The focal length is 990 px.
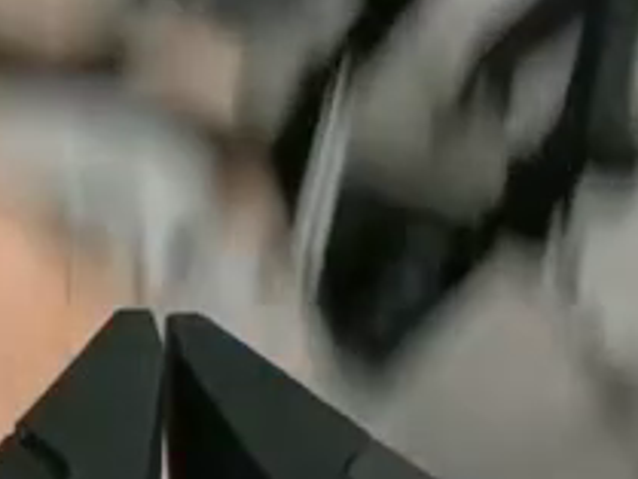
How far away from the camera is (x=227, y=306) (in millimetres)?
602

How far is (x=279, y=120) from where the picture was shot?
0.790 m

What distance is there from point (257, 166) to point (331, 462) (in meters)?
0.661

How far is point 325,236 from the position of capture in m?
0.721

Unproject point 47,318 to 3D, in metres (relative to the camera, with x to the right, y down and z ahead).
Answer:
(-0.143, 0.043, 0.512)

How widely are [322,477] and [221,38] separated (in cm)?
78.4

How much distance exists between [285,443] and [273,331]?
54.0 cm

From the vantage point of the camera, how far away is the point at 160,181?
646 millimetres

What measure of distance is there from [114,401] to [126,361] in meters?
0.010

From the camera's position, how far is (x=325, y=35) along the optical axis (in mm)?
835

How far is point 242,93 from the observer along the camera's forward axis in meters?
0.784

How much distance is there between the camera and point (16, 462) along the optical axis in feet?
0.222

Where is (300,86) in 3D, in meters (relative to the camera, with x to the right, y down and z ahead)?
(-0.017, -0.125, 0.824)

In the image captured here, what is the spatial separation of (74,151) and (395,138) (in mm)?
302

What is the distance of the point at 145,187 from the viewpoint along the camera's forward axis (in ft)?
2.081

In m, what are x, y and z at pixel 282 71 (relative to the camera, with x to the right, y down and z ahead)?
(-0.032, -0.140, 0.835)

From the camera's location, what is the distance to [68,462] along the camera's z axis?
0.224ft
